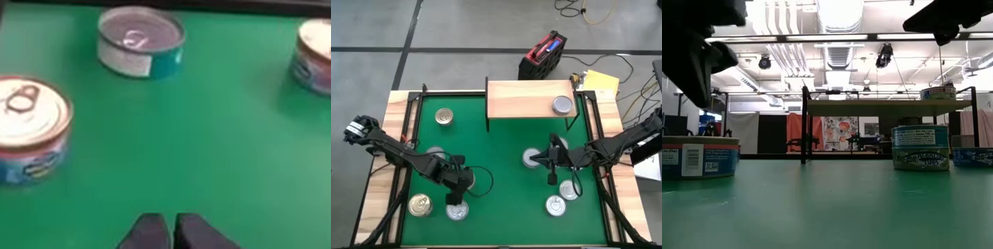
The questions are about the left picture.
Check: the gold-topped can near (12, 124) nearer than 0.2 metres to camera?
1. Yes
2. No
2
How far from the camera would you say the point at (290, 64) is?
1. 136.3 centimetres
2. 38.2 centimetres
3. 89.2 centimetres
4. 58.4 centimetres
4
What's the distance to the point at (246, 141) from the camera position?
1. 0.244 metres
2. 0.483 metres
2
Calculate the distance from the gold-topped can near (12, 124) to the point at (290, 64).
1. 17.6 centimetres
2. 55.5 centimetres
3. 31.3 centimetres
3
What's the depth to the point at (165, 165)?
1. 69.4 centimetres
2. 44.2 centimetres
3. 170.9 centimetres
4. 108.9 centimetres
2
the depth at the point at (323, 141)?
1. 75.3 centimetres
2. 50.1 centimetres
2
